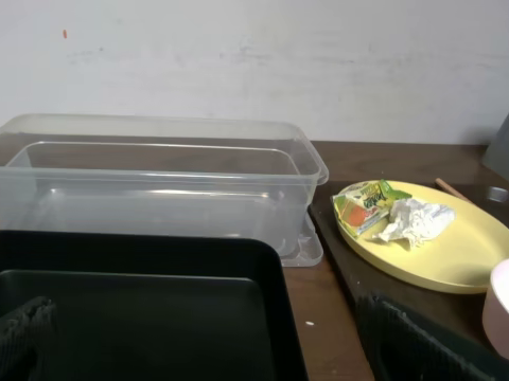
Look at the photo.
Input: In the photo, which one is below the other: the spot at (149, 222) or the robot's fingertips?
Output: The robot's fingertips
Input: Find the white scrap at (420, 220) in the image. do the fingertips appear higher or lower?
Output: Lower
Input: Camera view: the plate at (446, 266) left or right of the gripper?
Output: Right
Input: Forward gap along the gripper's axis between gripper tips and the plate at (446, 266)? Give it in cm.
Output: 20.7 cm
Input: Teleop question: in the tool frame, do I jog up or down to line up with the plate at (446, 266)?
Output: Down
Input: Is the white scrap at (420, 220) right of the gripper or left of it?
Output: Right
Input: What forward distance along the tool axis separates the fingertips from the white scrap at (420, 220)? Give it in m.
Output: 0.246 m
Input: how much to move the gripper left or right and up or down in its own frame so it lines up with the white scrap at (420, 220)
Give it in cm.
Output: 23.2 cm to the right, 11.8 cm down
